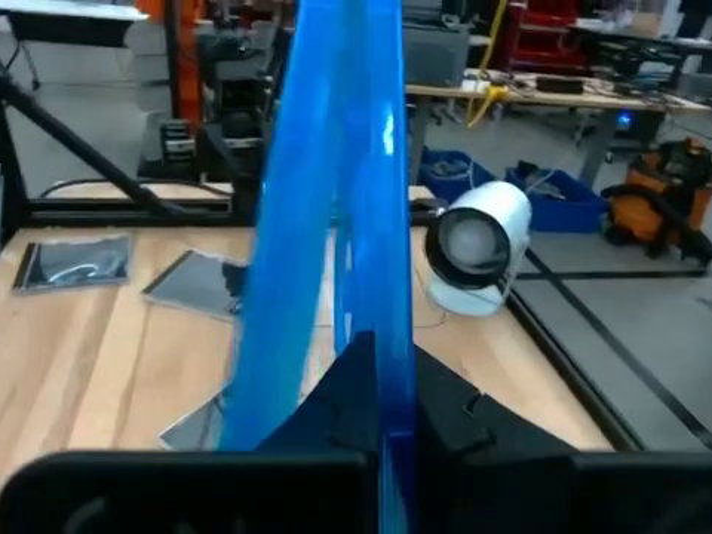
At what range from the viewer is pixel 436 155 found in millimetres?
3319

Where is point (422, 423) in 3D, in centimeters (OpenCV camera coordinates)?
(1.0, 2.4, 7.3)

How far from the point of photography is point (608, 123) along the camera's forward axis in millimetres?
3080

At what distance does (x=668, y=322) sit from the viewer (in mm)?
2300

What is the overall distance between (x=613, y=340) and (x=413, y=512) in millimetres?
2361

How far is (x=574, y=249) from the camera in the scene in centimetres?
279.7

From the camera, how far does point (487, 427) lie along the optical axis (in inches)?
2.54

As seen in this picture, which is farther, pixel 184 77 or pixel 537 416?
pixel 184 77

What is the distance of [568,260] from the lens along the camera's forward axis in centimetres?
269.2

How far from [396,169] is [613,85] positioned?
3.343 meters

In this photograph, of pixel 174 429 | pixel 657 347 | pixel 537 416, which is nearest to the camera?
pixel 174 429

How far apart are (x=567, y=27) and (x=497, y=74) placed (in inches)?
93.28

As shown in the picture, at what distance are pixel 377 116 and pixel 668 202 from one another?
10.306 ft

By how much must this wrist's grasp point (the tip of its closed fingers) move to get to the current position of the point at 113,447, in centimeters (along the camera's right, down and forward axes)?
(-23.8, 15.4, 33.6)

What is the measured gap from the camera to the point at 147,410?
472 mm

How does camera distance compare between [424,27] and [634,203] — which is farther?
[634,203]

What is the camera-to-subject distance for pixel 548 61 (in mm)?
4514

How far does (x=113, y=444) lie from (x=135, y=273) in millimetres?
288

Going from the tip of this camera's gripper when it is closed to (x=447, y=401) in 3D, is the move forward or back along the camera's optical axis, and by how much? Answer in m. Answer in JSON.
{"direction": "back", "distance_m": 0.037}

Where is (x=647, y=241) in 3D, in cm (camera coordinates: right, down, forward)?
(169.4, -15.2, 286.9)

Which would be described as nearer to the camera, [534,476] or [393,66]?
[534,476]

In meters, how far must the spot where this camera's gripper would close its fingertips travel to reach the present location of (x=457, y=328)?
0.554

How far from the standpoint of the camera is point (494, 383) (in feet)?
1.859

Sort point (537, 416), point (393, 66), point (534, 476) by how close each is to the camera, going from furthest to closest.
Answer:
point (537, 416)
point (393, 66)
point (534, 476)

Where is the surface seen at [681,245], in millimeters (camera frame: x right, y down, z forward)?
(1887, -125, 2864)

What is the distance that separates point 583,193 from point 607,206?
6.29 inches

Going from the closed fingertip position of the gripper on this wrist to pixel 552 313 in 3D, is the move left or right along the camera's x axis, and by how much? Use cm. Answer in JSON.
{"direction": "right", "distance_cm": 90.1}
